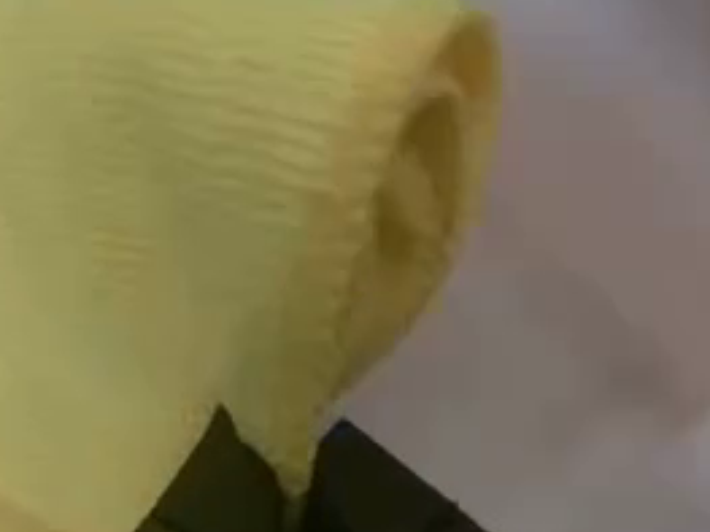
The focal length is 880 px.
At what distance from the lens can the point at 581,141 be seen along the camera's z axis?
16.0cm

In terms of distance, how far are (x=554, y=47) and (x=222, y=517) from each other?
0.371 feet

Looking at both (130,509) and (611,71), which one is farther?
(611,71)

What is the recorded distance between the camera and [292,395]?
9.9 centimetres

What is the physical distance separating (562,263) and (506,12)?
4.4 centimetres

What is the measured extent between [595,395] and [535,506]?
0.074 ft

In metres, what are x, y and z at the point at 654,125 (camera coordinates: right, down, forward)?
(0.049, -0.023, 0.160)

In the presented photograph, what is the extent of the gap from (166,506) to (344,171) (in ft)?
0.135

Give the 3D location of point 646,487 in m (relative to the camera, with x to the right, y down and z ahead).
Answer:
(0.050, 0.039, 0.166)

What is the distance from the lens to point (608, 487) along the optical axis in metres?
0.166

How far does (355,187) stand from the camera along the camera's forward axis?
0.097 meters

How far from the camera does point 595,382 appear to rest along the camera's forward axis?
16.4cm

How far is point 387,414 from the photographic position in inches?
6.48

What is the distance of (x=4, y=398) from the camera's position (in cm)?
13.9

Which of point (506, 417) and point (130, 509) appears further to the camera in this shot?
point (506, 417)

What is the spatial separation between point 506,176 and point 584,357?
0.035m

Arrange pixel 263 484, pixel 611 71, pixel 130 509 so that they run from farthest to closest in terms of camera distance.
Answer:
1. pixel 611 71
2. pixel 130 509
3. pixel 263 484

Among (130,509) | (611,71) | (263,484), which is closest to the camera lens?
(263,484)

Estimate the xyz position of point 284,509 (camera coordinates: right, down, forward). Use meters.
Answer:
(-0.007, 0.024, 0.085)

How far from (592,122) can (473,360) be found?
0.045 metres

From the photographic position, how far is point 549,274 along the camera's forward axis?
0.533 feet

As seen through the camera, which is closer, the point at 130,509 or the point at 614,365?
the point at 130,509

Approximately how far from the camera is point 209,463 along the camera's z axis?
3.28 inches
